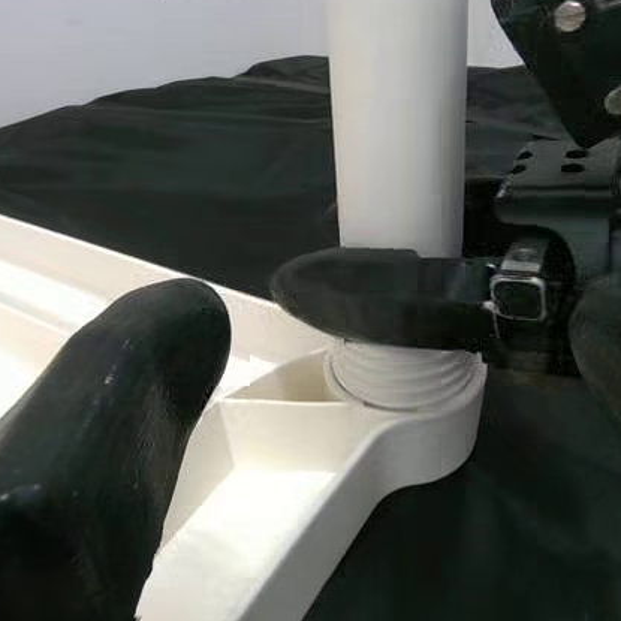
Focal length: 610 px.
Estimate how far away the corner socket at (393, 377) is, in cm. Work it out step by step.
True size ≈ 4.8 cm
Edge pixels: (324, 370), (482, 387)
Apparent size = √((482 - 324)² + (387 - 370)²) = 159 px
Distance from the camera = focal length × true size / apparent size = 610 × 4.8 / 159 = 18.4 cm
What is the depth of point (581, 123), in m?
0.136
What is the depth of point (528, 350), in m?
0.141
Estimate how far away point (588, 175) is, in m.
0.146
